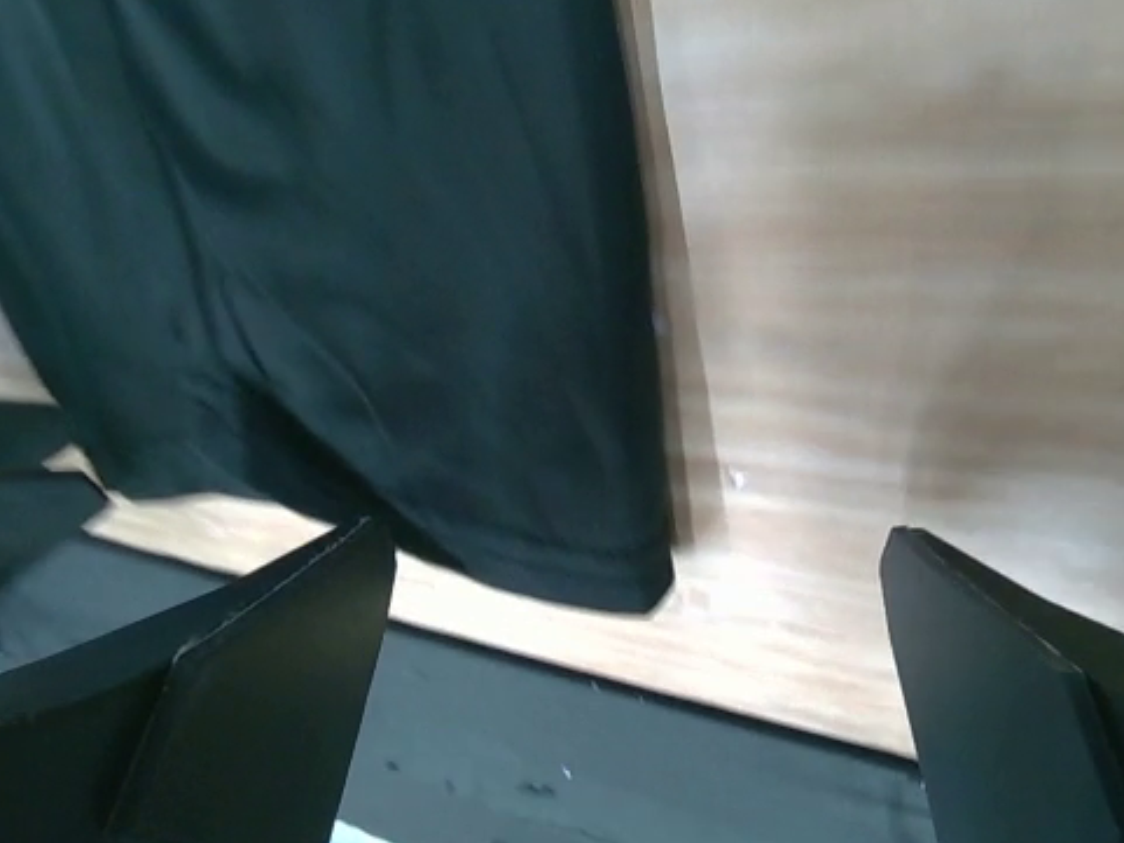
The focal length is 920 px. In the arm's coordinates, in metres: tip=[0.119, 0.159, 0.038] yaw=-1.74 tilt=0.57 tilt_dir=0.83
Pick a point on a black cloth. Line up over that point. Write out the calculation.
Black cloth: at (279, 155)
Spot straight below the gripper: (705, 459)
Gap right in the picture: about -0.085 m
Gap up in the picture: about 0.046 m
Picture right, in the arm's axes = (cos(yaw), sin(yaw)) = (cos(-1.74), sin(-1.74)) = (-0.168, -0.986)
Picture up, in the arm's axes = (-sin(yaw), cos(yaw)) = (0.986, -0.168)
Move = gap right * picture right + gap up * picture up = -0.085 * (-0.168, -0.986) + 0.046 * (0.986, -0.168) = (0.060, 0.076) m
Target = tip + move = (0.119, 0.159) + (0.060, 0.076) = (0.179, 0.235) m
Length of the move = sqrt(0.060^2 + 0.076^2) = 0.097 m
Lined up before the move (within 0.02 m)? 0.097 >= 0.02, so no
